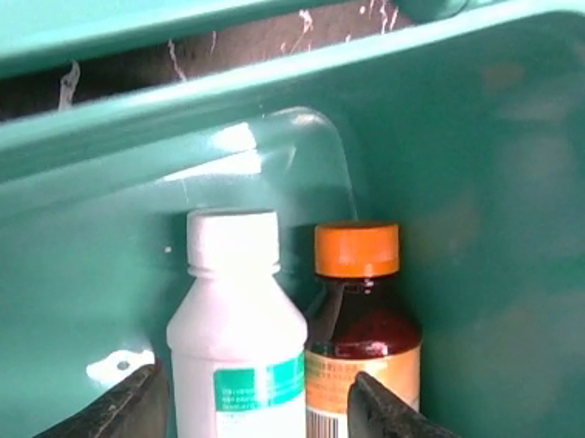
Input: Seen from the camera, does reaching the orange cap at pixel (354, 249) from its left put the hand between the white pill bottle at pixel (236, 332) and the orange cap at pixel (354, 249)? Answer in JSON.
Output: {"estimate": "yes"}
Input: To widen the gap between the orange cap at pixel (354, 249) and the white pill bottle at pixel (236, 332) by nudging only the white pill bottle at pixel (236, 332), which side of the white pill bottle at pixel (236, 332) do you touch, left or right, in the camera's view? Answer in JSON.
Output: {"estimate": "right"}
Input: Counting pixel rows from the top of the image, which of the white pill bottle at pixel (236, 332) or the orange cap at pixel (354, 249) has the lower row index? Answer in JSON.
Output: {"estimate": "the orange cap"}
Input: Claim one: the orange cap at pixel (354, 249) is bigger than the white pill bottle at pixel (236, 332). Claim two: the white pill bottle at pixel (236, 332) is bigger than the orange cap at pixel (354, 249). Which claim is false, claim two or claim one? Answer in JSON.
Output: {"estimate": "claim one"}
